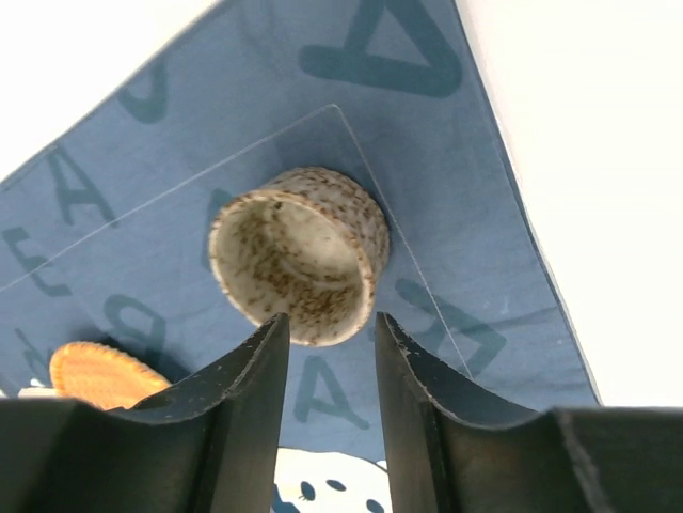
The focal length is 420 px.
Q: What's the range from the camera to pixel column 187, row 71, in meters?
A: Looks like 0.174 m.
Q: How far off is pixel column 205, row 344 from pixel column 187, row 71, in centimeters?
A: 16.9 cm
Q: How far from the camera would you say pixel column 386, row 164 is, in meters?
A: 0.165 m.
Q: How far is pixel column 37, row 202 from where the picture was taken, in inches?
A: The camera is 10.2 in from pixel column 37, row 202.
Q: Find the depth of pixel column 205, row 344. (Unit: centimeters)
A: Looks like 27.4 cm.
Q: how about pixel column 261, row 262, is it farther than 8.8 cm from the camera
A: yes
